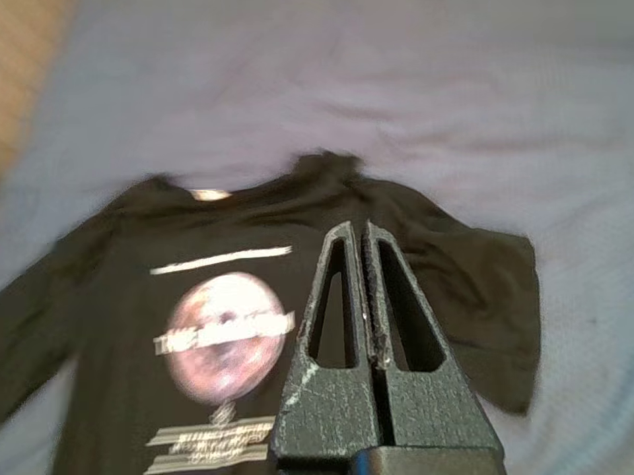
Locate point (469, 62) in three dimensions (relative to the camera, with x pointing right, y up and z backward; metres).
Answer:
(0.195, 0.224, -0.537)

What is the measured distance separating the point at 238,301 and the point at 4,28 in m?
0.674

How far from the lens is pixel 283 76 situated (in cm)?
61.2

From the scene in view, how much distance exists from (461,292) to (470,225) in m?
0.084

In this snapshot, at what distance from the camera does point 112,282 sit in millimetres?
538

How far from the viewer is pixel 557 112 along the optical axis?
48.4cm

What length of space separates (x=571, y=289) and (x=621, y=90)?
247 millimetres

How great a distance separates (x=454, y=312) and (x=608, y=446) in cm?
16.7

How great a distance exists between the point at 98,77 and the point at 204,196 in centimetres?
35.8

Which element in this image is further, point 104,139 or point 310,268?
point 104,139

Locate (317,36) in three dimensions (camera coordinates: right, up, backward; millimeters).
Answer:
(1, 295, -622)

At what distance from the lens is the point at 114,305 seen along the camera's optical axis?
52.4 cm

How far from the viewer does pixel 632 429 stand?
0.355m

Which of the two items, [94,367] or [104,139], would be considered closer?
[94,367]

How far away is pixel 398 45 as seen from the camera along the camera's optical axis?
0.576 metres

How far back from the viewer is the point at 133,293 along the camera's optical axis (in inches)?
20.67

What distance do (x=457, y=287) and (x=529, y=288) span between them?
69 mm

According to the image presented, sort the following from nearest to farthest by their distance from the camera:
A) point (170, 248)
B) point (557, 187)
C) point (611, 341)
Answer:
point (611, 341), point (557, 187), point (170, 248)

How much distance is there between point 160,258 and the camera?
0.535 meters

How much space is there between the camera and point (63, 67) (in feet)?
2.465

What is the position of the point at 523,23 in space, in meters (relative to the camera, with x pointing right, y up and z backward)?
(0.265, 0.275, -0.538)

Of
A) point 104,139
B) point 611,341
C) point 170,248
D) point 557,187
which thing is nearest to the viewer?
point 611,341

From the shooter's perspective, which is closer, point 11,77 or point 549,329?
point 549,329
